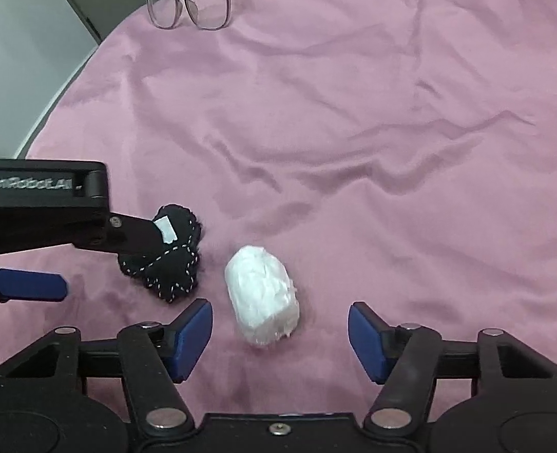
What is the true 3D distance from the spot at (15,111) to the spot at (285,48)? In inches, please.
Roughly 50 in.
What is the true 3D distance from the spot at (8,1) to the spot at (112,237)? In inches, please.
Roughly 55 in.
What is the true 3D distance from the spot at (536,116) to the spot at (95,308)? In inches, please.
Roughly 13 in.
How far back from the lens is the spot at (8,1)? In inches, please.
That's 36 in.
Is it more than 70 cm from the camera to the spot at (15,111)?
yep
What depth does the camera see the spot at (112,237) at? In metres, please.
0.15 m from the camera.
